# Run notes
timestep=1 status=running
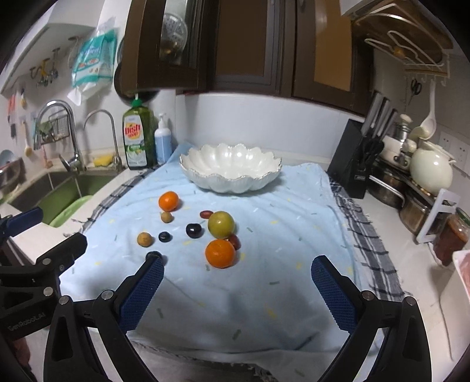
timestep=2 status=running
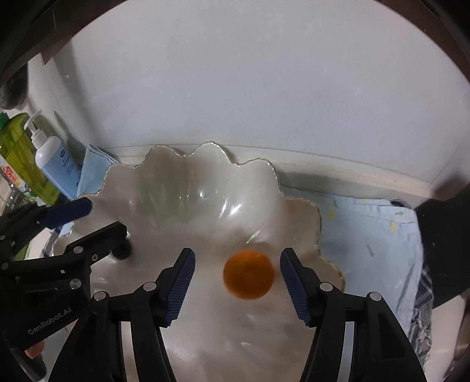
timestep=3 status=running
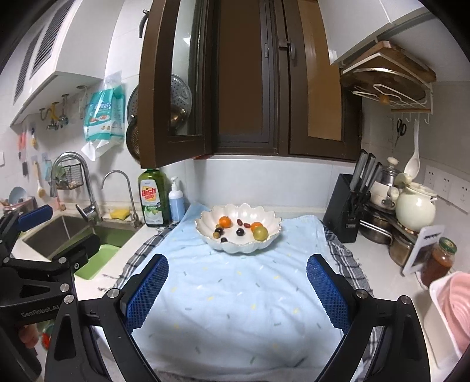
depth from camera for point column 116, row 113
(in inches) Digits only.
22.6
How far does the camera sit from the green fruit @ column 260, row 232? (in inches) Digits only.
22.1
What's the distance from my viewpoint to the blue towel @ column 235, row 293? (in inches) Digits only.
14.9
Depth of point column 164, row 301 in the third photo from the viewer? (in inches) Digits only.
13.3
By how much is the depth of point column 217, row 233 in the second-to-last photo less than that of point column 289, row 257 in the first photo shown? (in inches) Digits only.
3.5
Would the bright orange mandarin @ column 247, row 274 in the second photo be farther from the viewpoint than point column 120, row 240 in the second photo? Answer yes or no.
Yes
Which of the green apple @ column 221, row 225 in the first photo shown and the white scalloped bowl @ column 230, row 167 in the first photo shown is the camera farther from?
white scalloped bowl
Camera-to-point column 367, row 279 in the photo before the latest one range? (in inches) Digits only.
6.0
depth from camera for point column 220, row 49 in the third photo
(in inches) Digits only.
24.4
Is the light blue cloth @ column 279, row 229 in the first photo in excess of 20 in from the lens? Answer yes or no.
No
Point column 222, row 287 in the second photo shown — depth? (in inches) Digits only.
6.4
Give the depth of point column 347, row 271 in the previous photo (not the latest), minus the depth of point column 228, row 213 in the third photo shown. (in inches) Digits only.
-21.2
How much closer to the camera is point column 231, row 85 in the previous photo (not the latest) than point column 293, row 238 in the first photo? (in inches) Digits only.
7.3
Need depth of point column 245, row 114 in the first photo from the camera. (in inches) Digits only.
22.1
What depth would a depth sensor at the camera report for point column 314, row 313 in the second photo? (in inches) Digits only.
2.5
